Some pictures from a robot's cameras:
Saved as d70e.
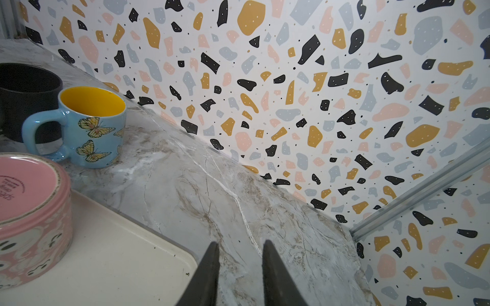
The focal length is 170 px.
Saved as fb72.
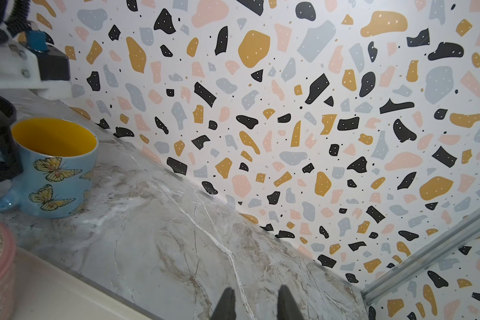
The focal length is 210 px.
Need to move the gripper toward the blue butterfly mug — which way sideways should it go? Left.
